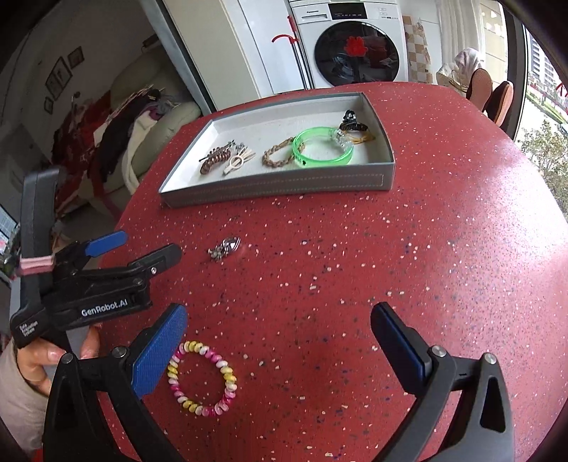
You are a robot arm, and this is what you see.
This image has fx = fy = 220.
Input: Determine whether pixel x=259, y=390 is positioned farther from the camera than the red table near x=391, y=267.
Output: nope
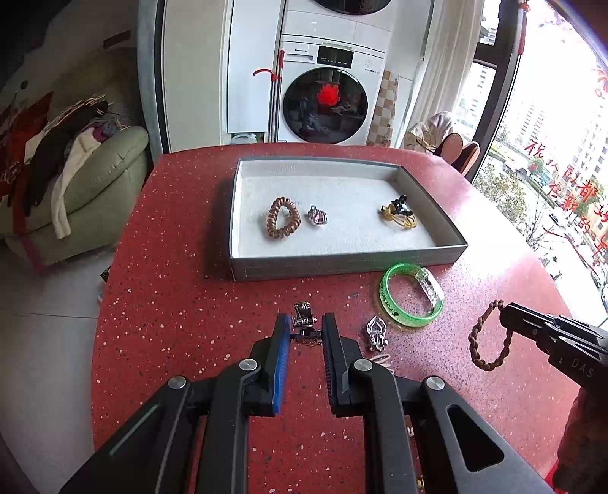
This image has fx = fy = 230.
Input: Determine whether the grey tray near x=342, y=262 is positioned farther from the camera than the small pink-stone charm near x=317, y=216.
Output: nope
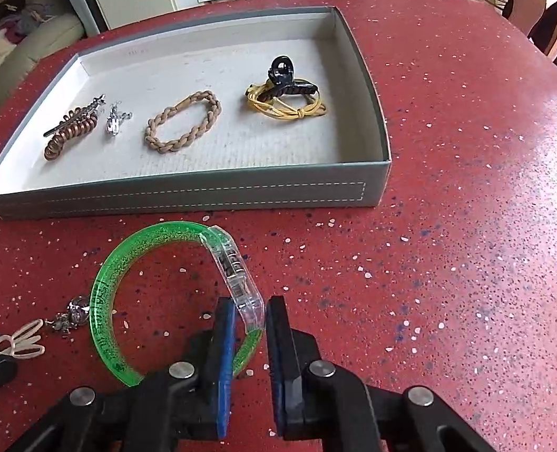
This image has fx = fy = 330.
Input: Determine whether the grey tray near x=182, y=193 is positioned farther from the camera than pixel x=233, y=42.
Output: nope
